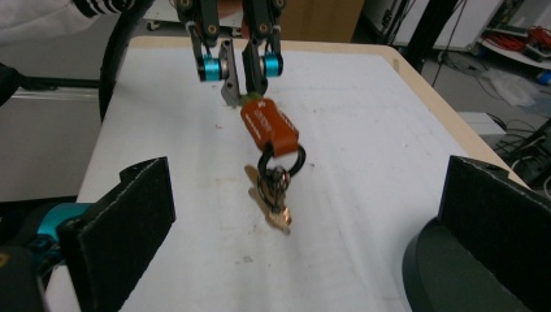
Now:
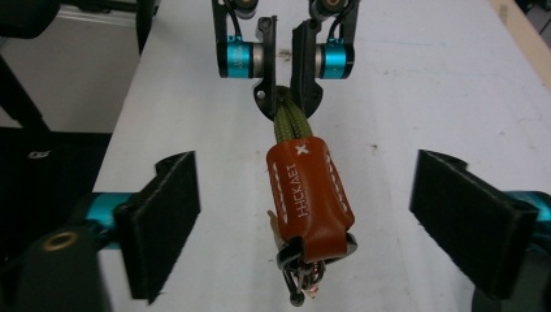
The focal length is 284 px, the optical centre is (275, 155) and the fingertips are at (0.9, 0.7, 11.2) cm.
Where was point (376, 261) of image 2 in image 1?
[324, 251]
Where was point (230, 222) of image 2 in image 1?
[200, 237]
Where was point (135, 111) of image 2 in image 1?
[106, 157]
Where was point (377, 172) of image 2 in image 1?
[317, 184]
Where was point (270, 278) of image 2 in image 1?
[238, 278]
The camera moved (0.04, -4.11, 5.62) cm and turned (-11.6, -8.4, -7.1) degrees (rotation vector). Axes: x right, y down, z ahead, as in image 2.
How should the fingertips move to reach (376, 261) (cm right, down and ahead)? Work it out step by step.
Same point in image 1: (324, 251)
Lens distortion: small
With the camera's turn undone = (324, 251) rotated by (11.6, 8.4, 7.1) degrees = (356, 200)
Shift in y = 200 - 261 = -61 px
Pixels from centre = 200 - 155 = 45 px
Depth = (focal length * move down - pixels from centre * move ahead) / shift = (284 * (-4.11) - 45 * 5.62) / (-61) = (-1167.24 - 252.9) / (-61) = -1420.14 / (-61) = 23.3 cm
Right of the camera ≈ 8.4 cm
Down from the camera ≈ 8.8 cm
Offset = (right, down, depth) - fingertips = (8.4, 8.8, 23.3) - (0.9, 0.7, 11.2) = (7.5, 8.1, 12.1) cm
Between the fingers? no
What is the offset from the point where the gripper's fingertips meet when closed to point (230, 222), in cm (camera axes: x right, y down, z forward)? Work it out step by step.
Same point in image 1: (200, 237)
Lens distortion: small
With the camera's turn undone = (200, 237) rotated by (11.6, 8.4, 7.1) degrees = (239, 169)
Shift in y = 169 - 222 = -53 px
Pixels from centre = 169 - 155 = 14 px
Depth = (focal length * move down - pixels from centre * move ahead) / shift = (284 * (-4.11) - 14 * 5.62) / (-53) = (-1167.24 - 78.68) / (-53) = -1245.92 / (-53) = 23.5 cm
Right of the camera = (x - centre x) * depth / focal length = (230 - 275) * 23.5 / 284 = -3.7 cm
Down from the camera = (y - centre y) * depth / focal length = (222 - 155) * 23.5 / 284 = 5.5 cm
Offset = (right, down, depth) - fingertips = (-3.7, 5.5, 23.5) - (0.9, 0.7, 11.2) = (-4.6, 4.8, 12.3) cm
Between the fingers? no
